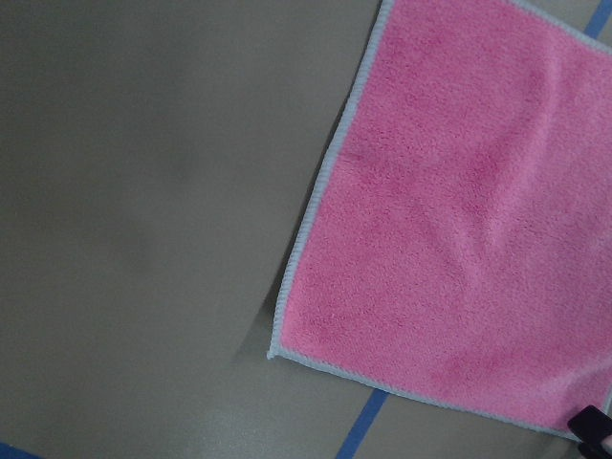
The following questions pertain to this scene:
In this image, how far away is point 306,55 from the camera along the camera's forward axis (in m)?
0.243

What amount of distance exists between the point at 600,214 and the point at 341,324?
185 millimetres

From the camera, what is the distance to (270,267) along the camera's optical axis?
254 millimetres

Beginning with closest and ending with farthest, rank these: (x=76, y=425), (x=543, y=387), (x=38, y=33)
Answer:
(x=38, y=33)
(x=76, y=425)
(x=543, y=387)

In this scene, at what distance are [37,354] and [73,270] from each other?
0.050 metres

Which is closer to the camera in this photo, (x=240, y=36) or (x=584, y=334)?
(x=240, y=36)

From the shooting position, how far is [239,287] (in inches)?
9.94

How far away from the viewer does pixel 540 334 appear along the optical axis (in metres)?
0.292

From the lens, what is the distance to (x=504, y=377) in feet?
0.949

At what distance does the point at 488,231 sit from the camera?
0.275 meters

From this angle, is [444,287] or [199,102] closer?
[199,102]

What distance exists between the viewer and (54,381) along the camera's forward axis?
0.240 m

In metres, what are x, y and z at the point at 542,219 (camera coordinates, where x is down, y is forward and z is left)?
(-0.008, 0.282, -0.150)

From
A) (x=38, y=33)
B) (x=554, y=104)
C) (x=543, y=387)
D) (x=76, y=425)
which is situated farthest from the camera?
(x=543, y=387)

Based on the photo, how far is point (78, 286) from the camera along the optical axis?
0.236 m

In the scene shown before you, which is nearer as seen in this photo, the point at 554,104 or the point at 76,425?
the point at 76,425

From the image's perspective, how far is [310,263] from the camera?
0.843 ft

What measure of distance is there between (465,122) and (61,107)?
0.221 meters

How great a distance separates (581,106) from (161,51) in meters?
0.253

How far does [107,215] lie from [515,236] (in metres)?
0.241

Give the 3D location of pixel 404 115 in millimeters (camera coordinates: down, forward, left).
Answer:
(-67, 255, -56)

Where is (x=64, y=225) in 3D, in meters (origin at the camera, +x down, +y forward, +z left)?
(-0.003, 0.231, 0.126)

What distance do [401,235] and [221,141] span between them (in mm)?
117
